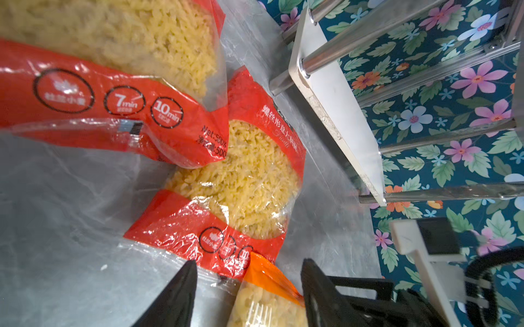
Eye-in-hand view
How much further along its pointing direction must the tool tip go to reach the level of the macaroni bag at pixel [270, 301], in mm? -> 47 millimeters
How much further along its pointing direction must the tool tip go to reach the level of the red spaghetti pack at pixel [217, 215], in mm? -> 68 millimeters
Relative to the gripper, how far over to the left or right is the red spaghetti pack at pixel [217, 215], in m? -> Left: 0.03 meters
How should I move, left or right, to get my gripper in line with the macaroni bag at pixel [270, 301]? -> Right
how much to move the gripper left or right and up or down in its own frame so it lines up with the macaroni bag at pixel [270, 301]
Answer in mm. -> Right: 20 millimeters, down: 112 millimeters
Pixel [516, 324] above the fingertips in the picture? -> No
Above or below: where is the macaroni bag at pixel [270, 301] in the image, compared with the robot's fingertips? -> Below
